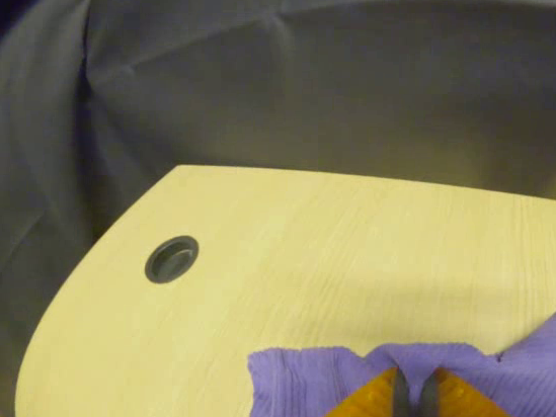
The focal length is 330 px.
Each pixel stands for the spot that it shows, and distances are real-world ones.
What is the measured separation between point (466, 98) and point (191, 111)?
1.219 feet

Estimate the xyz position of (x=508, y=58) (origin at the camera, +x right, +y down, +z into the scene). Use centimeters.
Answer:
(16.4, -14.7, 18.4)

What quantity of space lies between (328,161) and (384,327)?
23.4cm

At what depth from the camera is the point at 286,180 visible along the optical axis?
36.7 centimetres

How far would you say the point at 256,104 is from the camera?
37.7 centimetres

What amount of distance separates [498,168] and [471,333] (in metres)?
0.187

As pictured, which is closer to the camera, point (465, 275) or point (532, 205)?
point (465, 275)

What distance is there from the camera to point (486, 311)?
16.6cm

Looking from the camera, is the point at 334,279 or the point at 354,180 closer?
the point at 334,279

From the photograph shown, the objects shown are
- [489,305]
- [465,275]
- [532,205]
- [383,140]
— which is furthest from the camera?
[383,140]

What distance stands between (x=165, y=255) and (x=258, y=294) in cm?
12.8

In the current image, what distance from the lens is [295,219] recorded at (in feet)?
1.003

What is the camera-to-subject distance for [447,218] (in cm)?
25.0

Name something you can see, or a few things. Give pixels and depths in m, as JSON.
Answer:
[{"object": "pale wood-grain table", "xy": [293, 272], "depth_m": 0.250}]

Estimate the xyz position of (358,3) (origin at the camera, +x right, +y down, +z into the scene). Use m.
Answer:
(0.045, -0.209, 0.231)

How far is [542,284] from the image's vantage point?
0.536ft

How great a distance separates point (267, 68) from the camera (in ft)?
1.096

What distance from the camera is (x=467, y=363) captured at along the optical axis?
121 millimetres
